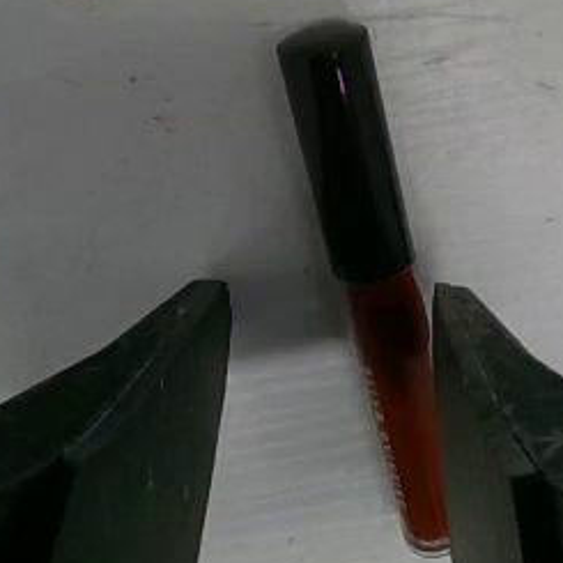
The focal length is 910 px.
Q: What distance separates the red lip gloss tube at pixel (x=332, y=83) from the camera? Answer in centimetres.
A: ~12.7 cm.
